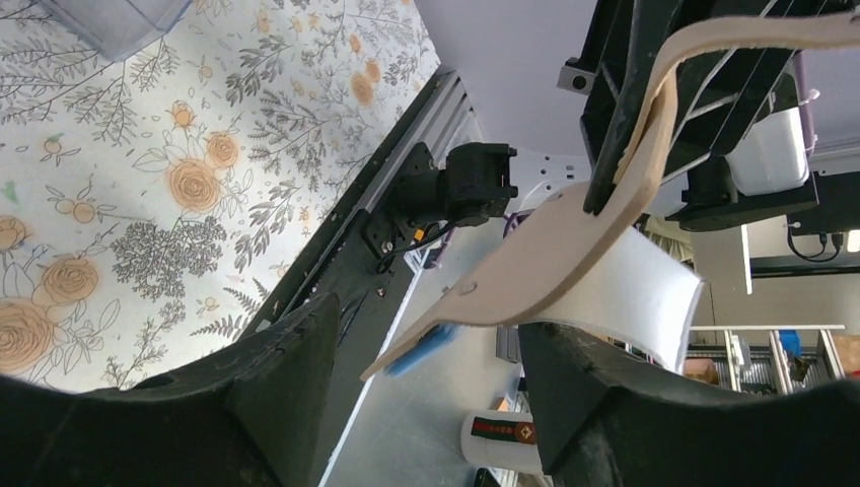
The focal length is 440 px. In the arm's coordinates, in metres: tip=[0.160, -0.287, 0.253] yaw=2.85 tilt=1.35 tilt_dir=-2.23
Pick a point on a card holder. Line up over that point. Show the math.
Card holder: pixel (549, 266)
Spot straight below the gripper: (425, 302)
Error right in the image ≈ -0.007 m (measured in the arm's xy plane; from this camera angle, the point appears right of the landing spot)
Error up in the image ≈ 0.006 m
Image right, in the arm's axes = (cos(yaw), sin(yaw)) = (cos(2.85), sin(2.85)) = (-0.958, 0.287)
Image up, in the arm's axes = (-sin(yaw), cos(yaw)) = (-0.287, -0.958)
Move = error right · image right + error up · image up = -0.007 · (-0.958, 0.287) + 0.006 · (-0.287, -0.958) = (0.005, -0.008) m
New position = tip + move = (0.160, -0.287) + (0.005, -0.008) = (0.165, -0.295) m
Distance to move = √(0.005² + (-0.008)²) = 0.009 m
Lined up before moving (within 0.02 m)? 0.009 < 0.02, so yes
